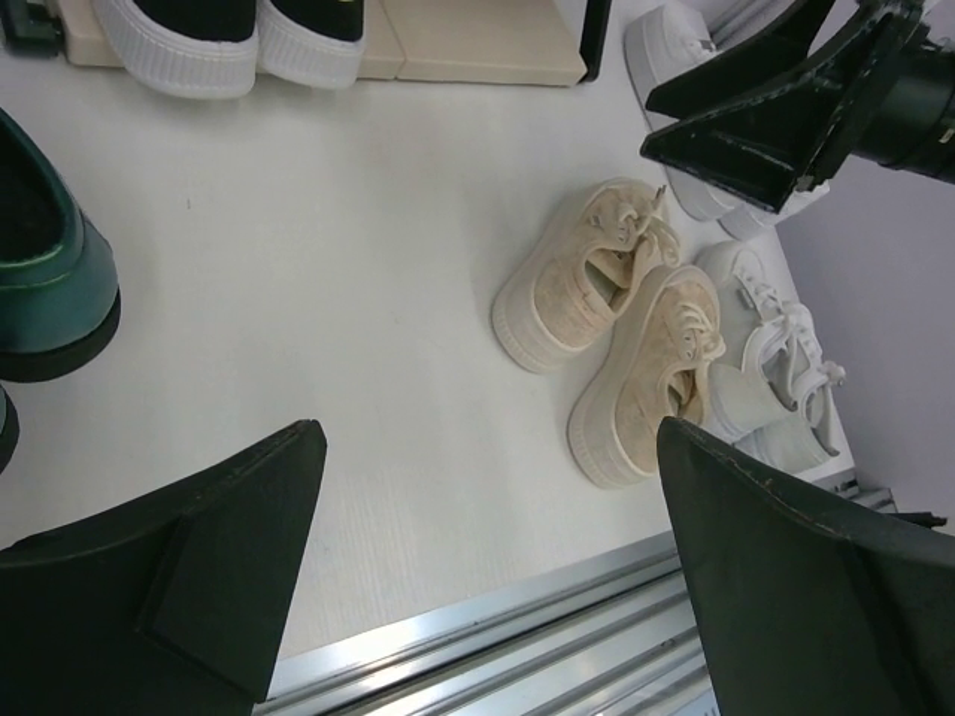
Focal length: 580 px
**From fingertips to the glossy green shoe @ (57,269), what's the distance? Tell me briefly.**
Around 191 mm to the glossy green shoe @ (57,269).

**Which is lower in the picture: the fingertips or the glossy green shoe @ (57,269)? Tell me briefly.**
The fingertips are lower in the picture.

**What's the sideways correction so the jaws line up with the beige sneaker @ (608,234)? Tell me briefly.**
93 mm right, more or less.

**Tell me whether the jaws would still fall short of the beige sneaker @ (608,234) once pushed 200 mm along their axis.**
yes

